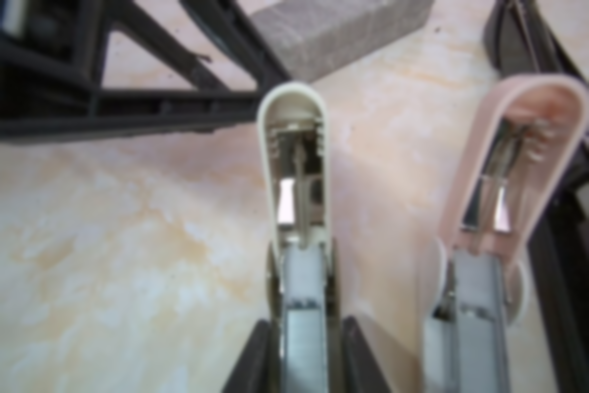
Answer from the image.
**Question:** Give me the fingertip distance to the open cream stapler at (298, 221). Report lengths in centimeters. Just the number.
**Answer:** 4.1

